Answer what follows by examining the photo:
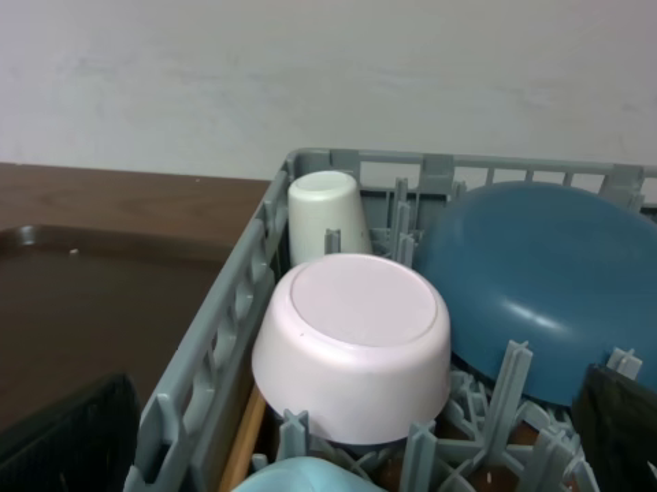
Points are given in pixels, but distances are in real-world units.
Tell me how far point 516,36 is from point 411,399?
0.461 meters

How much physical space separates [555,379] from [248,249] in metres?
0.197

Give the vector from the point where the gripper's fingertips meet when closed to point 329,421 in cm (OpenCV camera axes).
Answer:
(-0.4, 5.2, 12.3)

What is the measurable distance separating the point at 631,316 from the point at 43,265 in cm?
49.5

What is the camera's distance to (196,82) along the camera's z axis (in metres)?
0.587

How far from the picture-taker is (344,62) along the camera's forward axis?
54.4 cm

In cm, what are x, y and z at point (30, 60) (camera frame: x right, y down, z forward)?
(-40.0, -25.0, 61.1)

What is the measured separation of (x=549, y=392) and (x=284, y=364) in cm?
15.2

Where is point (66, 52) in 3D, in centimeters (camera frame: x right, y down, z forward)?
(-34.5, -25.6, 59.6)

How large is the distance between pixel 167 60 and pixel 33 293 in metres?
0.334

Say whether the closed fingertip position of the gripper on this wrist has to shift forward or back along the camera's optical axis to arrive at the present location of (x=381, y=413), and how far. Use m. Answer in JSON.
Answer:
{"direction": "forward", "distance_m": 0.120}

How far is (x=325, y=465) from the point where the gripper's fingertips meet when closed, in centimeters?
7.9

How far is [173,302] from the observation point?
0.397 meters

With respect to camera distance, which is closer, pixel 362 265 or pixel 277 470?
pixel 277 470

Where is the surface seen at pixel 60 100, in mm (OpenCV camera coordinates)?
(-373, -204, 632)

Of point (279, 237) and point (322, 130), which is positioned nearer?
point (279, 237)

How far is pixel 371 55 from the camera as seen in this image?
1.751 ft

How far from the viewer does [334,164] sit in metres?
0.447

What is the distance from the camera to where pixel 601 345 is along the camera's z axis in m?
0.232

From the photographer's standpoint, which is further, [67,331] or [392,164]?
[392,164]

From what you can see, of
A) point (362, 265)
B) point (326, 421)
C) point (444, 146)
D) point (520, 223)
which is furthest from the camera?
point (444, 146)

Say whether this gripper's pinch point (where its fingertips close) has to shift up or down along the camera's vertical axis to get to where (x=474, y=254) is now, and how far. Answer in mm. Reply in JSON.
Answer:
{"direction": "up", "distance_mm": 29}

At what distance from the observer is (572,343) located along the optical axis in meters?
0.235

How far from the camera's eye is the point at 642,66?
0.494 meters

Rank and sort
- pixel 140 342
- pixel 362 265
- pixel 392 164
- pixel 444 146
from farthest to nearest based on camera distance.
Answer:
pixel 444 146 > pixel 392 164 > pixel 140 342 > pixel 362 265

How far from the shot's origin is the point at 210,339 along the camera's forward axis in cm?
22.4

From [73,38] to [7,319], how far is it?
1.297 ft
